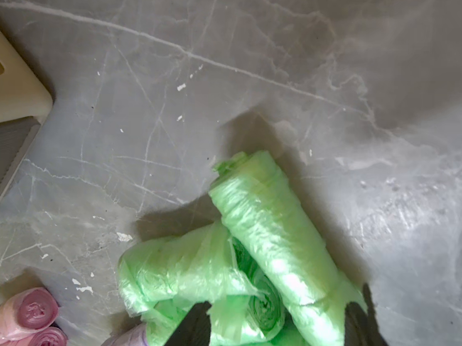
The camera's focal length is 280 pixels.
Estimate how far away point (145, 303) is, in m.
0.187
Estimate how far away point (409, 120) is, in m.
0.127
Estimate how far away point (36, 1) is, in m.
0.173
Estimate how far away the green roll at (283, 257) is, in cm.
14.2
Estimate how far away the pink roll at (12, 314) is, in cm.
26.6
